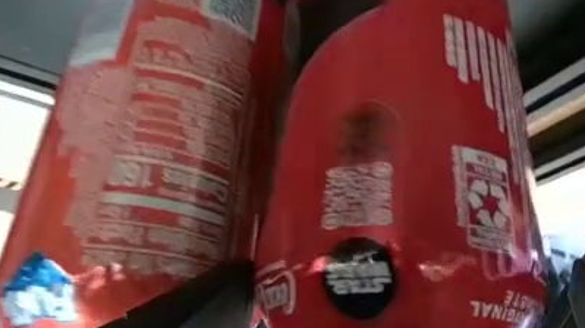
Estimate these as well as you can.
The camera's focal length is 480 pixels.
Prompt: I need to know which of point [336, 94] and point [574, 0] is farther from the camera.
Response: point [574, 0]

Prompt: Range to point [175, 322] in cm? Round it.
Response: around 7 centimeters

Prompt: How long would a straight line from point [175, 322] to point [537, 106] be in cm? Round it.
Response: around 21 centimeters

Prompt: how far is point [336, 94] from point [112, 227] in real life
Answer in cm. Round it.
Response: around 6 centimeters

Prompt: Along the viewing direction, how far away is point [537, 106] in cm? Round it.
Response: around 22 centimeters

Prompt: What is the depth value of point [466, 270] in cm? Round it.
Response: around 8 centimeters

